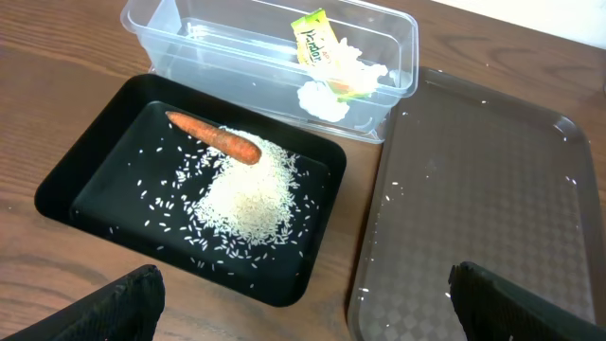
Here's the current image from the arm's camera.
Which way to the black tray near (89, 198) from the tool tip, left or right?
left
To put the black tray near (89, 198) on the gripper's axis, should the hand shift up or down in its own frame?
down
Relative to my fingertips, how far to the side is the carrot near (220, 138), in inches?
left: 3.8
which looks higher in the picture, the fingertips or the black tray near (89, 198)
the black tray near (89, 198)
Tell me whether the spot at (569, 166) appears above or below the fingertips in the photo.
above
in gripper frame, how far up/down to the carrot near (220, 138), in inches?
down: 2.0
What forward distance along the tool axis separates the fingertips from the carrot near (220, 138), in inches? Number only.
10.4
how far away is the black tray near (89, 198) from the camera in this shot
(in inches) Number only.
12.9
